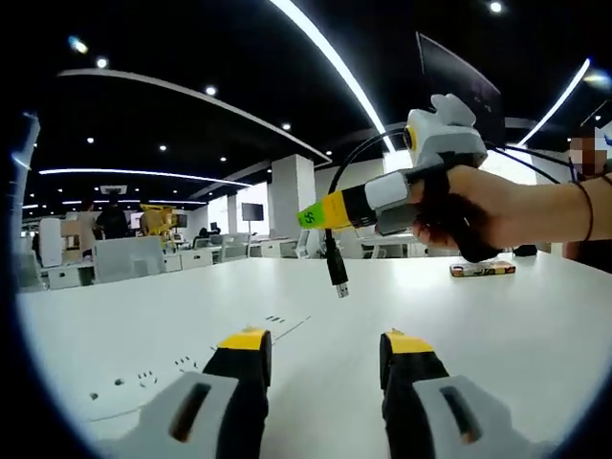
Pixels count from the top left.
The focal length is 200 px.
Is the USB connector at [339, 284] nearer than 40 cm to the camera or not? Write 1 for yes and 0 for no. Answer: 1
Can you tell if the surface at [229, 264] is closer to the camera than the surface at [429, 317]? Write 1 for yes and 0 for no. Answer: 0
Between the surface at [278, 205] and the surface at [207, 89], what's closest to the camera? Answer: The surface at [207, 89], I think.
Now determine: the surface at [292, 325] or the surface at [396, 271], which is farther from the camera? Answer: Probably the surface at [396, 271].
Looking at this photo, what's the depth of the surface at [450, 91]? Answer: That's 206.8 cm.
